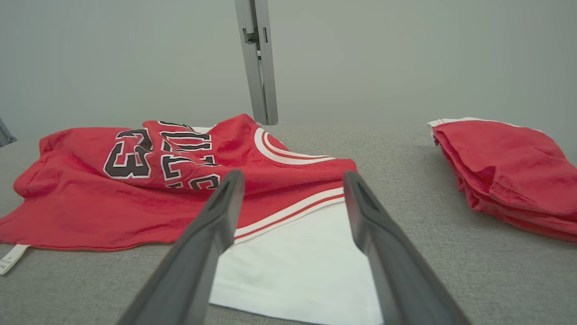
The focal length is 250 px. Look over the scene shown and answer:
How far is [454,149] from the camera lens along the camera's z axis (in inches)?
10.26

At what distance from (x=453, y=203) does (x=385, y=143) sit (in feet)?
0.43

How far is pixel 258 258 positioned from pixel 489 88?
78.0cm

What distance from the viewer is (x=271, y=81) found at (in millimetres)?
705

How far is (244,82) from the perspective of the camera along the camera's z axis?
0.71 meters

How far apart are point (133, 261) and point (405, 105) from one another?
2.381ft

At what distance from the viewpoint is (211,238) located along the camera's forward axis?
7.5cm

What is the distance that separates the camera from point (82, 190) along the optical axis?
27.6 cm

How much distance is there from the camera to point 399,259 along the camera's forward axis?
0.07 m

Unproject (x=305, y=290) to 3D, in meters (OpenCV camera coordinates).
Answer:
(0.013, 0.096, 0.190)

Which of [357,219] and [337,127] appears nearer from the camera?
[357,219]

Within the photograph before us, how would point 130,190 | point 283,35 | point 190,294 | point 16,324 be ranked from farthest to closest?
point 283,35
point 130,190
point 16,324
point 190,294

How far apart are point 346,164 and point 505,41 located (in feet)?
2.13

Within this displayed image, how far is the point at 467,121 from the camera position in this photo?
0.998 ft

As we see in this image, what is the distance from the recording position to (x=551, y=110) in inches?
26.86

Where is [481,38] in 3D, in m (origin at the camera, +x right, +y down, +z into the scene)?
(0.475, -0.305, 0.604)

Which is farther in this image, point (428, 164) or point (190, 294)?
point (428, 164)

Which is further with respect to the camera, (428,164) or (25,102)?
(25,102)

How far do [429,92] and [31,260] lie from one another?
0.84m

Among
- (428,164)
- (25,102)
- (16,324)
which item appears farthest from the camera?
(25,102)

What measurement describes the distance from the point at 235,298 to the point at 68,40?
0.90 meters

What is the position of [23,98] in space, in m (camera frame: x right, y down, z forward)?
(-0.907, -0.220, 0.794)

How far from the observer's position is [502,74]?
64.4 centimetres
